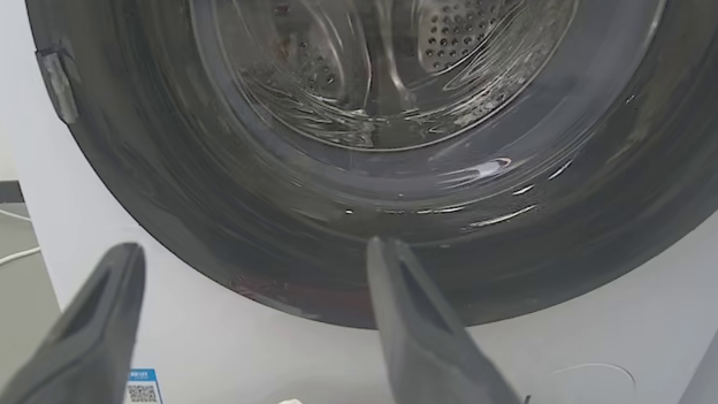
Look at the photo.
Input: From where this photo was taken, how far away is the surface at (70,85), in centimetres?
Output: The depth is 34.7 cm.
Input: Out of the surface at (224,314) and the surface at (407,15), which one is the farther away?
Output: Looks like the surface at (224,314).
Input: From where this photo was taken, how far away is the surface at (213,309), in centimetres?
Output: The surface at (213,309) sits about 49.5 cm away.
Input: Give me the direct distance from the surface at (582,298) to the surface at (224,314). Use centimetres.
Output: Straight line: 31.8 cm.
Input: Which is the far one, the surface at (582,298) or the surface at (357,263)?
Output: My answer is the surface at (582,298).
